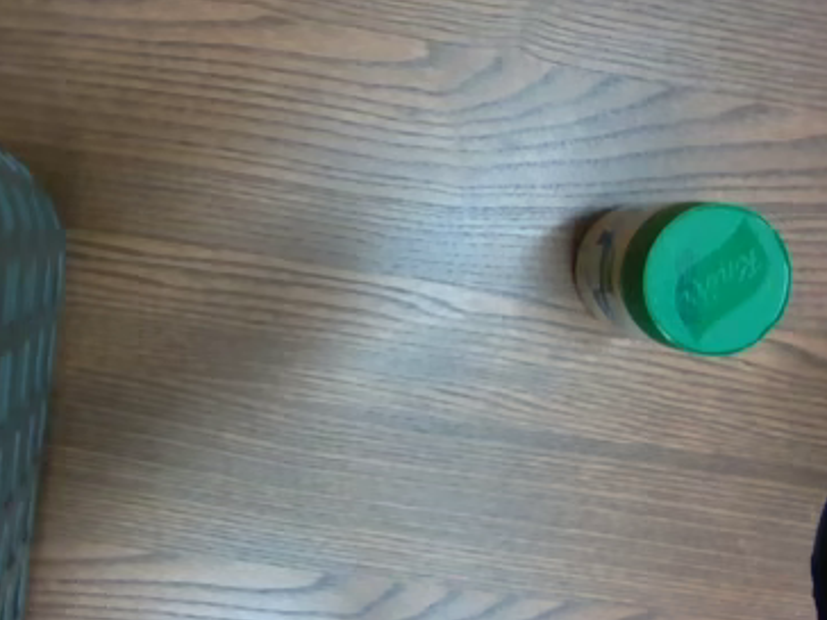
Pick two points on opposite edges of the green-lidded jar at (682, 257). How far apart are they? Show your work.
Physical size: about 6.0 cm
Endpoints: (682, 205), (682, 348)
Size in pixels = 348 - 205 = 143 px
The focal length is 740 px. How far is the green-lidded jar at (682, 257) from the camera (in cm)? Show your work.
Distance = focal length * physical size / size in pixels = 740 * 6.0 / 143 = 31.0 cm
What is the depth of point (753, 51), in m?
0.39
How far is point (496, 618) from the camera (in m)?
0.40
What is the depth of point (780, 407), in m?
0.40
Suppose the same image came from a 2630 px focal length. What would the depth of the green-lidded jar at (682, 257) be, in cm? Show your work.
Distance = focal length * physical size / size in pixels = 2630 * 6.0 / 143 = 110.3 cm
